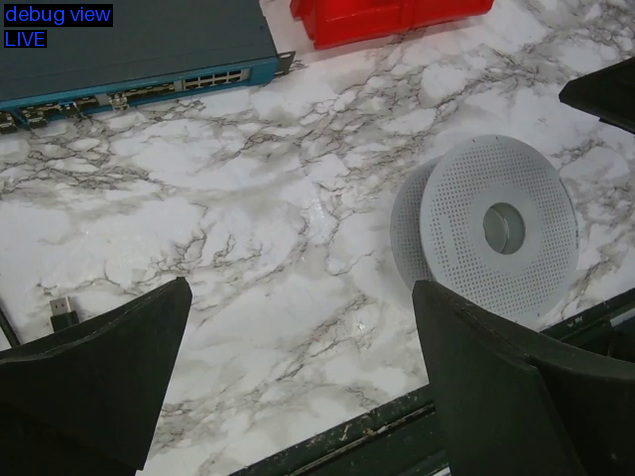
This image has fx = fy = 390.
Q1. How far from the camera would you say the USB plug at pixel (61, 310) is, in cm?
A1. 32.9 centimeters

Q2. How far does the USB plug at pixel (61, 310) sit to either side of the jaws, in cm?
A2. left by 21.5 centimeters

